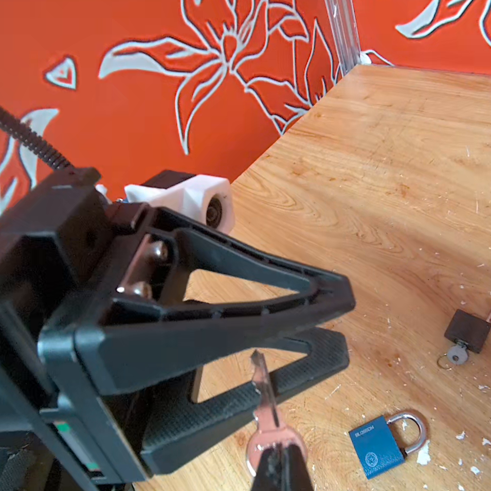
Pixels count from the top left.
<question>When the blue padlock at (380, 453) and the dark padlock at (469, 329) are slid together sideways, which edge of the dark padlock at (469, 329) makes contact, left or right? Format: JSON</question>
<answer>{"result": "left"}</answer>
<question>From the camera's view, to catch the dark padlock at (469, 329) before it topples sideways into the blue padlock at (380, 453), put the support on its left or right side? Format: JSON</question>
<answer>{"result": "left"}</answer>
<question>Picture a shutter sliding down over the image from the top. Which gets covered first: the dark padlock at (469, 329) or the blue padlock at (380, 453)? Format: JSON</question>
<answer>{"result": "the dark padlock"}</answer>
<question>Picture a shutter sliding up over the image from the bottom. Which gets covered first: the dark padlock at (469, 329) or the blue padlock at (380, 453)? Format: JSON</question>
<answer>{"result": "the blue padlock"}</answer>
